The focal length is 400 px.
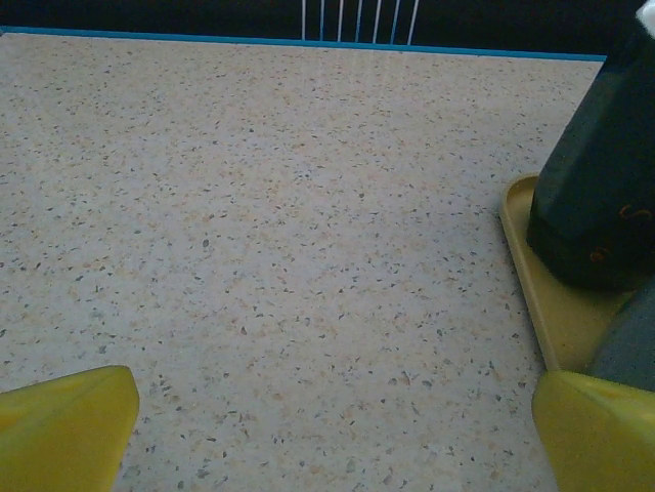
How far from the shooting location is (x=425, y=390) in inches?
6.53

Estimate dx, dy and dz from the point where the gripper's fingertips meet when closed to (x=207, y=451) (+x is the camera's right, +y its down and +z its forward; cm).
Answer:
(-4.6, 4.2, 5.3)

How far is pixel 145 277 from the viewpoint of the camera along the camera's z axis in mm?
195

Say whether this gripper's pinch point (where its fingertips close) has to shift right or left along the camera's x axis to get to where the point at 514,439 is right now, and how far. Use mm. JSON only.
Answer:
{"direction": "right", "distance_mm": 72}

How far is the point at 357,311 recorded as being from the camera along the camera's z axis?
18.9 centimetres

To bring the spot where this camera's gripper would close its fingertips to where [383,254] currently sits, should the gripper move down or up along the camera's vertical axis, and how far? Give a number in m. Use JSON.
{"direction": "up", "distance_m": 0.029}

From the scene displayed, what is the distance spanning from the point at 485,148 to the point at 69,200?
0.885 ft

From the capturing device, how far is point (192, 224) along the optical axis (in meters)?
0.219

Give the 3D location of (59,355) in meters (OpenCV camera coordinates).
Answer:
(-0.113, 0.046, 0.167)

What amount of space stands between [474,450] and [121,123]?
288 mm

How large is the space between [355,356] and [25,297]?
15.5 cm

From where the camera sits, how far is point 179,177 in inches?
9.58

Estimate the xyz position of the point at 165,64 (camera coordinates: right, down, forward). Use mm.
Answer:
(-138, -154, 337)

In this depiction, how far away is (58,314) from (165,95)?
0.192 meters

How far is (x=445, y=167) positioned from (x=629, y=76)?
0.128 metres

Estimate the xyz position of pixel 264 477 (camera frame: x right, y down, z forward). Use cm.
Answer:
(-2.3, 8.3, 14.2)

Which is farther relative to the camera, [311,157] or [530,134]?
[530,134]

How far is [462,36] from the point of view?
16.31 inches

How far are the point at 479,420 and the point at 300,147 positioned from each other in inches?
7.63

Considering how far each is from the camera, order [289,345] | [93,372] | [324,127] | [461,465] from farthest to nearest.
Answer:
[324,127], [289,345], [461,465], [93,372]

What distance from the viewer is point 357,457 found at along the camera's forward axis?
0.147 meters

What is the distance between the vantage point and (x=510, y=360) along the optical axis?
17.7 centimetres

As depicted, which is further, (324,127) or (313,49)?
(313,49)

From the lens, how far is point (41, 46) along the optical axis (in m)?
0.346

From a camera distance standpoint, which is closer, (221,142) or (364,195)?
(364,195)

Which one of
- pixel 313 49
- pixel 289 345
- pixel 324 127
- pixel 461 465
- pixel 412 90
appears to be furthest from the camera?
pixel 313 49

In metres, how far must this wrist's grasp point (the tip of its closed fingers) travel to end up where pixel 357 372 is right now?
0.079
